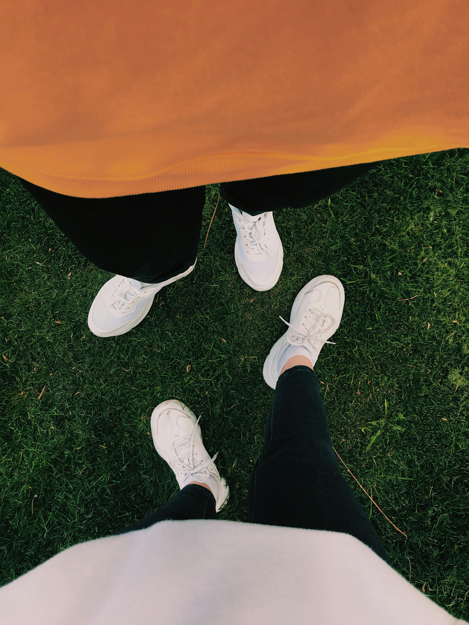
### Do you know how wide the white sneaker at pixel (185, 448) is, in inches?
4 inches

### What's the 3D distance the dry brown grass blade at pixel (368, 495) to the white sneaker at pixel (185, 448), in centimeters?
43 centimeters

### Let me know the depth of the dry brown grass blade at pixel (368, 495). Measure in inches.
35 inches

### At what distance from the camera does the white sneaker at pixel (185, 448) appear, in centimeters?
86 centimeters

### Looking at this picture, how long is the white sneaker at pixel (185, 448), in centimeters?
26 centimeters

